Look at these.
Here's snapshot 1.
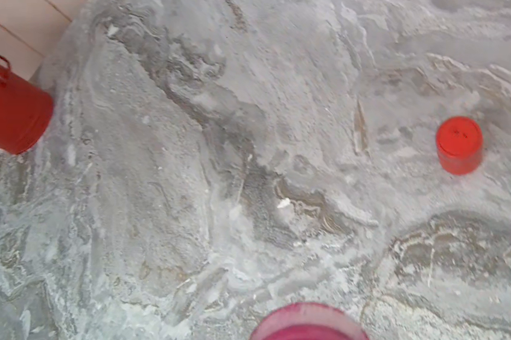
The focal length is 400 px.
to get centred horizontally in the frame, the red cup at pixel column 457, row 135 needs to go left.
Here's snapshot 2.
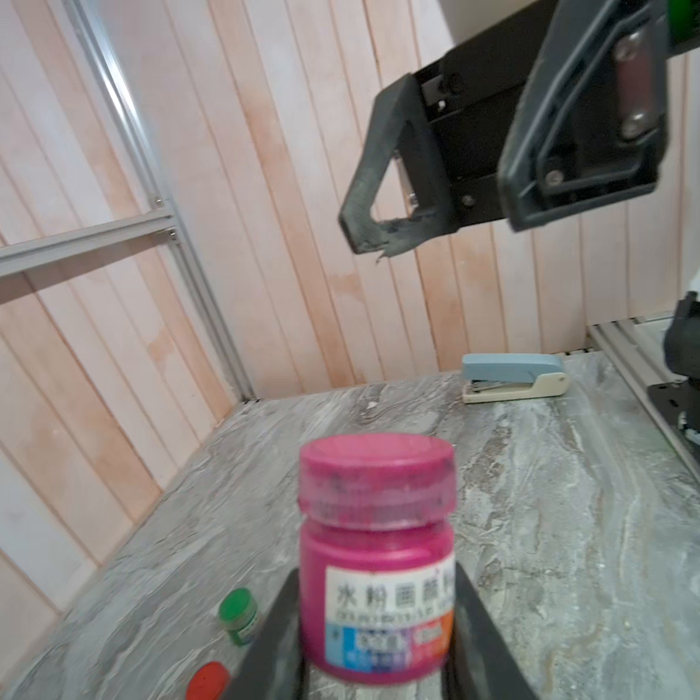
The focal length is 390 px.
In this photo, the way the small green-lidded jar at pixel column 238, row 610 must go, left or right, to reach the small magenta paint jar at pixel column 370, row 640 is right.
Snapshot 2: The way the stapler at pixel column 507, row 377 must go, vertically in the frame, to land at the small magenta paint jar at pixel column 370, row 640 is down.
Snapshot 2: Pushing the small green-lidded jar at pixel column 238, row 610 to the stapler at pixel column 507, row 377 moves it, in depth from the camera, farther
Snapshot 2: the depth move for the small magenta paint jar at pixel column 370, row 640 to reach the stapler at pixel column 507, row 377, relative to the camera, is farther
